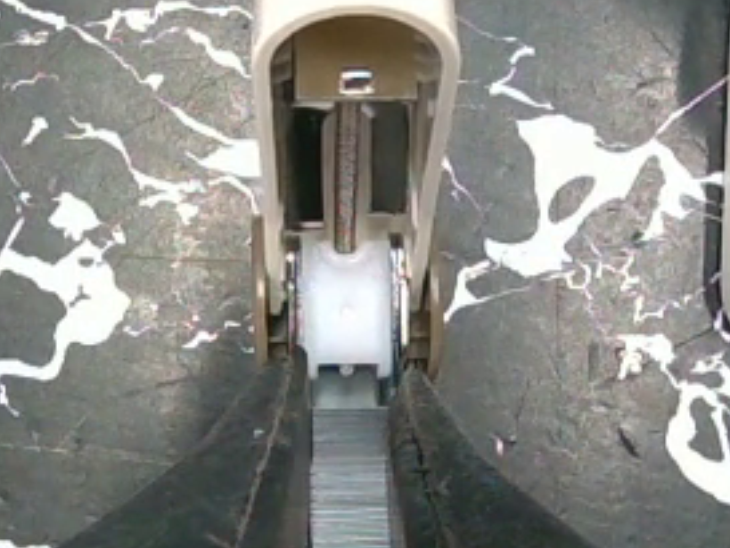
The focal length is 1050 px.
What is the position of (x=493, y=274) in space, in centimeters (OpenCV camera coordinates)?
(2.1, 0.0, 17.4)

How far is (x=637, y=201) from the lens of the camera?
0.18 metres

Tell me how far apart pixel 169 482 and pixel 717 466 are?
11.0cm

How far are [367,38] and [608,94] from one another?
8.1 cm

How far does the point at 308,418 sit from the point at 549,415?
0.06 metres

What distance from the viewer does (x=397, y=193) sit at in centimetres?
14.2

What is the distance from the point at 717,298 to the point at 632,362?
0.02 metres

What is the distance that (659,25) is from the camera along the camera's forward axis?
0.18 m

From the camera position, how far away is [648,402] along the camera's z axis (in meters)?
0.18

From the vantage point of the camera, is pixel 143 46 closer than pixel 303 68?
No

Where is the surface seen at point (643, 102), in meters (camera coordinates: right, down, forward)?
(0.047, -0.029, 0.177)

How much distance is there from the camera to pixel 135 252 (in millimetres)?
171

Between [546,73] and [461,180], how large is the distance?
0.076 feet

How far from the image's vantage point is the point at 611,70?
6.96 inches

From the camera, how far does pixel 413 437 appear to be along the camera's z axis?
0.11m

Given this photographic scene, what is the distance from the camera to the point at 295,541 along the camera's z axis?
0.11 m

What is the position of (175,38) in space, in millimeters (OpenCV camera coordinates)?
(-31, -39, 172)

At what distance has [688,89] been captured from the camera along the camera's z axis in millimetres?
178

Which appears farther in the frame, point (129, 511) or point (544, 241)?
point (544, 241)

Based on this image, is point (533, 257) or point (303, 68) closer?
point (303, 68)

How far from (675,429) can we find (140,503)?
0.358 feet
